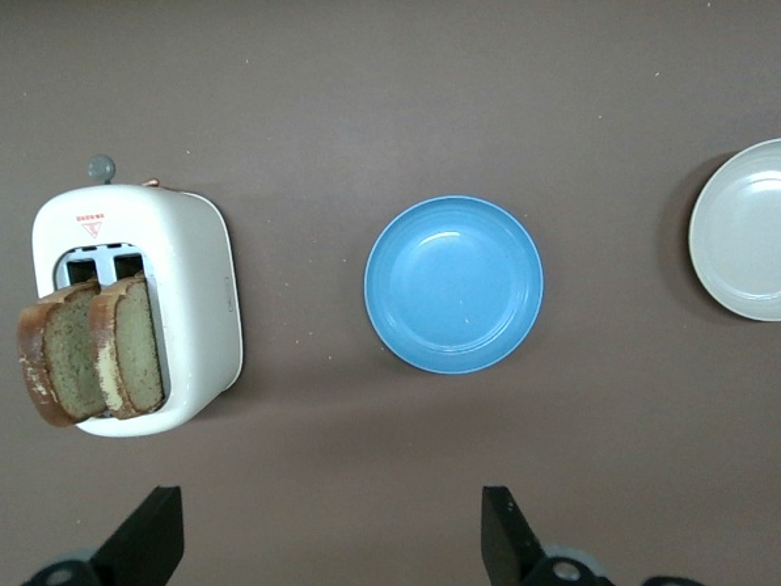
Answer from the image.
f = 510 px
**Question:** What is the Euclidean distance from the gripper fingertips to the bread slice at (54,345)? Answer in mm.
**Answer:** Looks like 305 mm.

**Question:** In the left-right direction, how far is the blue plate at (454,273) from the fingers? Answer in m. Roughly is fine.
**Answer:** Approximately 0.11 m to the right.

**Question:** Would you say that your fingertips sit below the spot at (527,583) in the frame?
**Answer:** No.

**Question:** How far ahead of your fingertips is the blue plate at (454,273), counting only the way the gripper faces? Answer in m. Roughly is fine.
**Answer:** 0.42 m in the pointing direction.

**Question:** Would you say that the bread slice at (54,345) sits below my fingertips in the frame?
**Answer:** No.

